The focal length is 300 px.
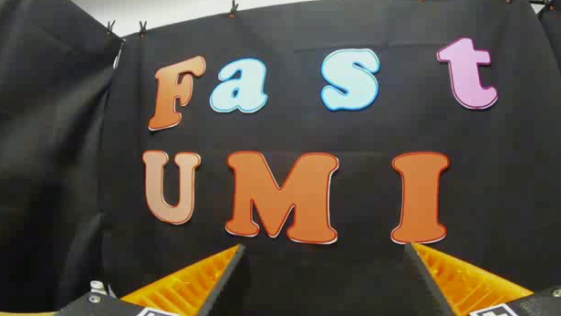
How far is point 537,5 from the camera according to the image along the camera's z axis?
0.714 m

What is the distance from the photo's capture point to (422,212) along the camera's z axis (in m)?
0.732

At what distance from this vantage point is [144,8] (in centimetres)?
194.6

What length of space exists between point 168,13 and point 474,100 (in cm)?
207.0

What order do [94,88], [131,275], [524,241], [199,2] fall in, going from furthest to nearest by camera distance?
[199,2], [94,88], [131,275], [524,241]

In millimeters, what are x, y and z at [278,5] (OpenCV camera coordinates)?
(-27, -697, 1064)

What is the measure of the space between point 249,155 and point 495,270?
2.759 ft

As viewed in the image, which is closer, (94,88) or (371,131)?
(371,131)

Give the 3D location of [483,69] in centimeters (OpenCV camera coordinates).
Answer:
(63.2, -30.7, 74.3)

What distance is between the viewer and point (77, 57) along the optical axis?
1096 millimetres

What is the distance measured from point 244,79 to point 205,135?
0.862 ft

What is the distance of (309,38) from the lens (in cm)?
97.1

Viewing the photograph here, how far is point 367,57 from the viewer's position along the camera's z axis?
34.62 inches

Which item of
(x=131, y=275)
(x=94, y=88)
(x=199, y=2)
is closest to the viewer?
(x=131, y=275)

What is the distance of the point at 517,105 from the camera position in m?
0.681

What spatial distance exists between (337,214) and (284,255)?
0.692ft

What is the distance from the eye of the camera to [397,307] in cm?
69.7

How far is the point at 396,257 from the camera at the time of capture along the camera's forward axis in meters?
0.732

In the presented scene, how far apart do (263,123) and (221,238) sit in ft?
1.453

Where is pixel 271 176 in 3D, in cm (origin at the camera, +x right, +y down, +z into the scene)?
(-2.8, 6.5, 89.5)

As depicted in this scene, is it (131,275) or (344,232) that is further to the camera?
(131,275)

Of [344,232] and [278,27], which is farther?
[278,27]

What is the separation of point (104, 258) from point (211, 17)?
130.3 cm
